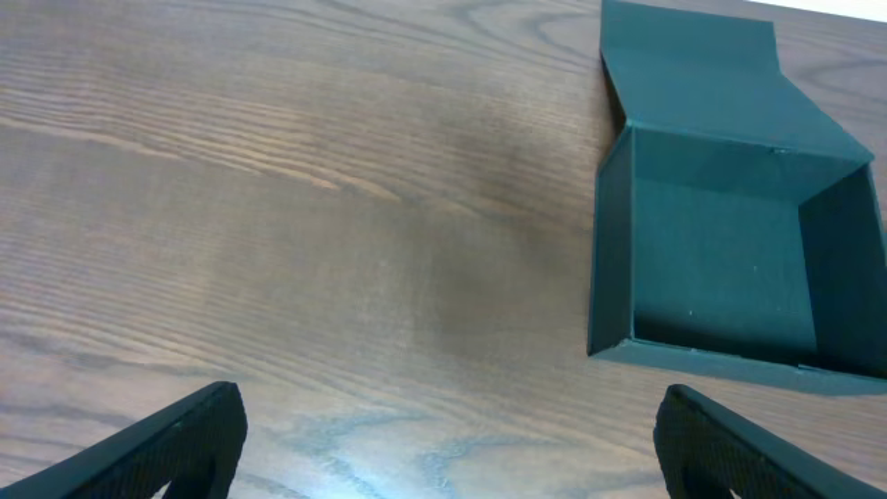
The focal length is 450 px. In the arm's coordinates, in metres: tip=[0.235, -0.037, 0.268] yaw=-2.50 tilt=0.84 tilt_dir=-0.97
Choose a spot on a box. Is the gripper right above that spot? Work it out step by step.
Box: at (740, 270)
Going straight down, the gripper lands at: (429, 426)
Offset right in the picture ≈ 0.282 m
Offset up in the picture ≈ 0.133 m
Picture right, in the arm's axes = (cos(yaw), sin(yaw)) = (cos(-2.50), sin(-2.50)) = (-0.801, -0.598)
Picture up, in the arm's axes = (-sin(yaw), cos(yaw)) = (0.598, -0.801)
Move = offset right * picture right + offset up * picture up = 0.282 * (-0.801, -0.598) + 0.133 * (0.598, -0.801) = (-0.146, -0.275) m
Target = tip + move = (0.235, -0.037) + (-0.146, -0.275) = (0.089, -0.312) m
Length of the move = sqrt((-0.146)^2 + (-0.275)^2) = 0.311 m
Lined up (within 0.02 m)? 0.311 >= 0.02, so no
